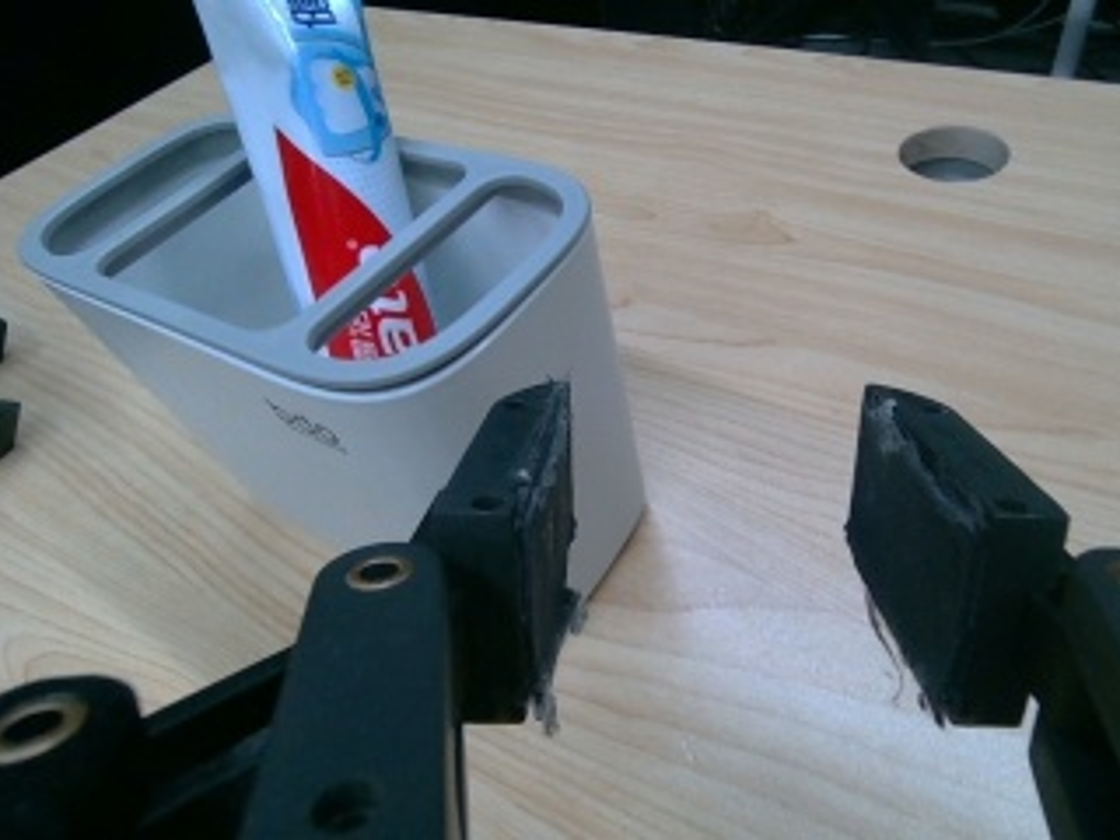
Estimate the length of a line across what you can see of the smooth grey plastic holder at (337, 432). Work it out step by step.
Physical size ≈ 13.9 cm
Edge pixels: (50, 284), (621, 389)
Apparent size = √((621 − 50)² + (389 − 284)²) = 581 px
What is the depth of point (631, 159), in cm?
39.1
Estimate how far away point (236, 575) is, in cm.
25.6
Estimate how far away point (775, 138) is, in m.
0.386
